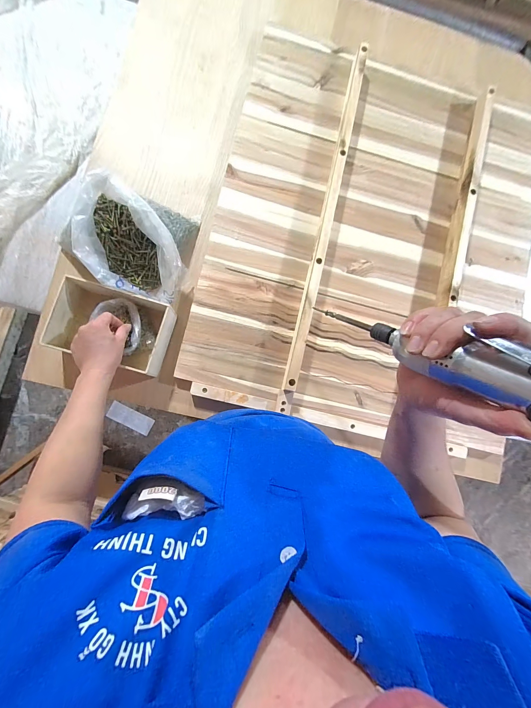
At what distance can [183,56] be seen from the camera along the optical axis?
67.2 cm

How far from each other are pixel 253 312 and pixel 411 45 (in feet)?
2.516

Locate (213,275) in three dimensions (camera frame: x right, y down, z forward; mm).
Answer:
(-109, -154, 584)

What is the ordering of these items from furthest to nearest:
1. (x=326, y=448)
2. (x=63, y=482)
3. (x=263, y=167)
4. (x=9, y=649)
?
(x=263, y=167)
(x=63, y=482)
(x=326, y=448)
(x=9, y=649)

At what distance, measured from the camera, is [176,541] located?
17.7 centimetres

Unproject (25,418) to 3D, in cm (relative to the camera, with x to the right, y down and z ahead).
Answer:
(-109.6, 30.1, 120.6)

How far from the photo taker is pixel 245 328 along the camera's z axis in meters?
0.574

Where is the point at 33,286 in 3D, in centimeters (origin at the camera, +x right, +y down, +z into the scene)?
(-51.8, -14.4, 61.5)

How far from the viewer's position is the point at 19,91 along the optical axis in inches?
26.39

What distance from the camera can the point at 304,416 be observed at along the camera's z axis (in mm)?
558

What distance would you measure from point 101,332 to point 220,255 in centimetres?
27.8

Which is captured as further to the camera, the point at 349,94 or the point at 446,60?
the point at 446,60

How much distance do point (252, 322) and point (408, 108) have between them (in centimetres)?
62.7

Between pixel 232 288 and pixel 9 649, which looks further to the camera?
pixel 232 288

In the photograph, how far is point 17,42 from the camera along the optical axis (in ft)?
2.286

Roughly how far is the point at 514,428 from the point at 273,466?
0.571 ft

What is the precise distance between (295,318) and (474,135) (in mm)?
565

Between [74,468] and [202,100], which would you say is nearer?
[74,468]

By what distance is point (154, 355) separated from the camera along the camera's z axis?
0.504 metres

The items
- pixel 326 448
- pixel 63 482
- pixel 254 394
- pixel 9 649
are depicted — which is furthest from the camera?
pixel 254 394

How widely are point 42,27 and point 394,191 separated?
91.0 centimetres

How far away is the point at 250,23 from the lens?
723 millimetres

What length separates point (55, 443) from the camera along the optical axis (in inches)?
13.63
